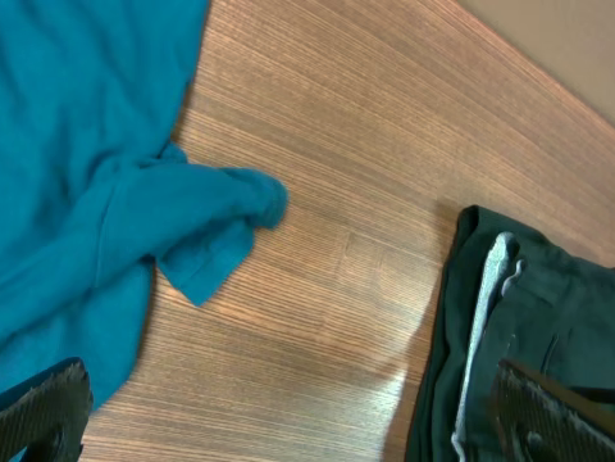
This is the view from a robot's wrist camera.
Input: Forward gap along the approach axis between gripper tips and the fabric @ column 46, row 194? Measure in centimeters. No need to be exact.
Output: 16 cm ahead.
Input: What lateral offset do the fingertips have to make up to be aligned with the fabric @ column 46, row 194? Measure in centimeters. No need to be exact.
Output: Around 15 cm to the left.
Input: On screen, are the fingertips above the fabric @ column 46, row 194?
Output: No.
